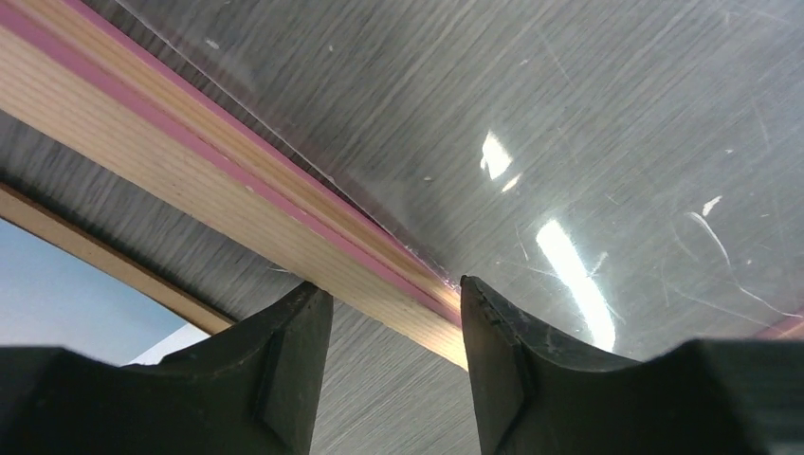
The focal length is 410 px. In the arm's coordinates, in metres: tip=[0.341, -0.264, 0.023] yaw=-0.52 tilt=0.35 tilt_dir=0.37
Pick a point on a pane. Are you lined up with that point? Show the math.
Pane: pixel (562, 137)
Where the gripper would land: (394, 279)
Error right in the picture ≈ 0.058 m
Error up in the picture ≈ 0.048 m
Picture right, in the arm's axes = (cos(yaw), sin(yaw)) = (cos(-0.52), sin(-0.52)) = (0.868, -0.497)
Picture up, in the arm's axes = (-sin(yaw), cos(yaw)) = (0.497, 0.868)
Move = error right × picture right + error up × picture up = 0.058 × (0.868, -0.497) + 0.048 × (0.497, 0.868) = (0.074, 0.013) m
Goal = tip + move = (0.341, -0.264) + (0.074, 0.013) = (0.415, -0.251) m
Distance to move = √(0.074² + 0.013²) = 0.075 m
Lined up (within 0.02 m)? 0.075 ≥ 0.02, so no
